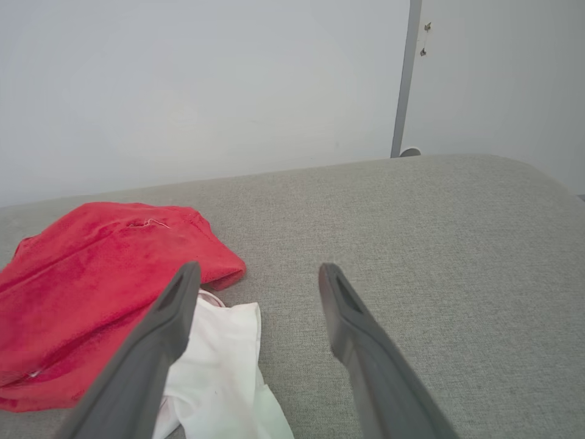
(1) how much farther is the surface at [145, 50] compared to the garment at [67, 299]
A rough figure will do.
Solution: 11 in
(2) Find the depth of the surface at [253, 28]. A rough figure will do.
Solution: 18 in
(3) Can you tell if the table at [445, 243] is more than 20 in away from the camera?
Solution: no
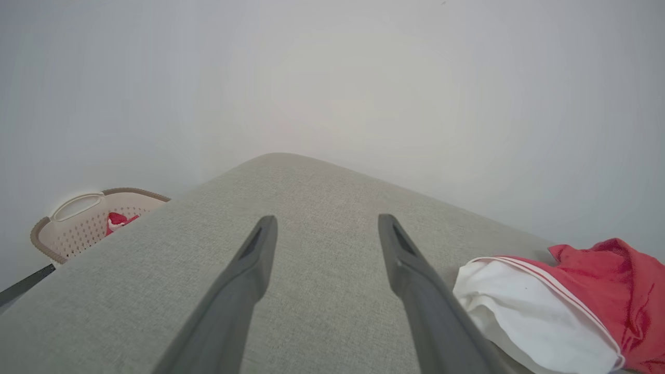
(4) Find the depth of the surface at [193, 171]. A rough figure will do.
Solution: 33 in
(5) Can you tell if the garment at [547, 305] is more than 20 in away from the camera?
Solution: no
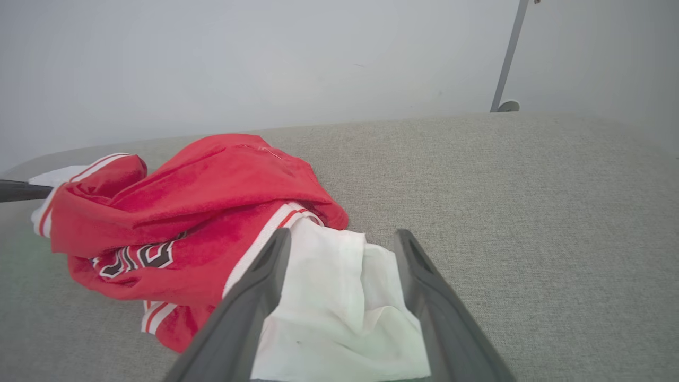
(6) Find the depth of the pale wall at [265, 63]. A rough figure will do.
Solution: 19 in
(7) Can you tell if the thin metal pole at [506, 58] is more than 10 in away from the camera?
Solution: yes
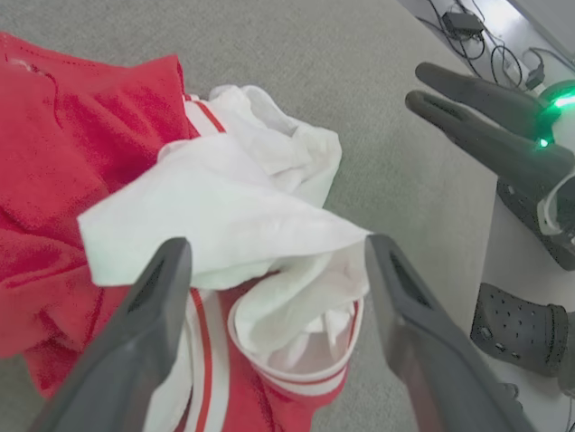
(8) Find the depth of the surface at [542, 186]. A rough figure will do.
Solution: 10 in
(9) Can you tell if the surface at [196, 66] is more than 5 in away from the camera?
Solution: yes
